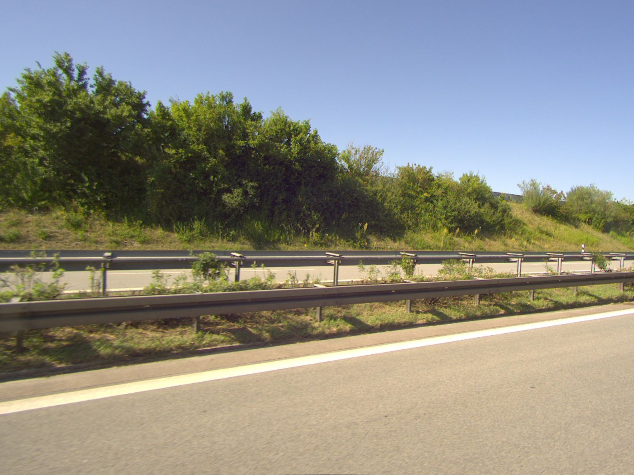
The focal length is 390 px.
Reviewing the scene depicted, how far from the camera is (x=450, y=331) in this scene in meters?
6.60

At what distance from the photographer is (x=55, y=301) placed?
485 cm

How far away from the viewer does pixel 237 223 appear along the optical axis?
23701 millimetres

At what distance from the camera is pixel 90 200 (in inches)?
820

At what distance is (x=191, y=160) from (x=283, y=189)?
21.0 feet

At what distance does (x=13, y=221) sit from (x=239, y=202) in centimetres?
1063

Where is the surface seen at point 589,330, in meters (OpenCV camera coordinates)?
(4.80, 1.58, 6.71)

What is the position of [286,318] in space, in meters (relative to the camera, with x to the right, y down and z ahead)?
(-0.50, 1.28, 6.42)

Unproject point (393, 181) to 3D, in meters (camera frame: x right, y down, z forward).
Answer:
(6.79, -4.79, 34.42)

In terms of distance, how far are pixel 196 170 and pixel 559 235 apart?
38.9 metres

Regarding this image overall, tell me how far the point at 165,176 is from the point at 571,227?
4644 centimetres

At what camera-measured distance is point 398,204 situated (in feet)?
104

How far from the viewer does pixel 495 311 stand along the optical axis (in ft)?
27.1

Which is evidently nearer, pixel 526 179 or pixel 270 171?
pixel 270 171

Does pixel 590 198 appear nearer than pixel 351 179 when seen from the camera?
No

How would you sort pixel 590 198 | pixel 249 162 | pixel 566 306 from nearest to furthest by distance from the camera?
pixel 566 306, pixel 249 162, pixel 590 198

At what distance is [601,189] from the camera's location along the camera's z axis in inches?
2023

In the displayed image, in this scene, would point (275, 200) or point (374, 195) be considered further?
point (374, 195)

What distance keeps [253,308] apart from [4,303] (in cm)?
276

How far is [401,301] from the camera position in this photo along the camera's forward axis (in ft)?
25.8

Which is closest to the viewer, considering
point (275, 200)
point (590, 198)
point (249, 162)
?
point (249, 162)

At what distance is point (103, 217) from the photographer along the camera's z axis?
67.8 feet

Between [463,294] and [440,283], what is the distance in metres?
1.93
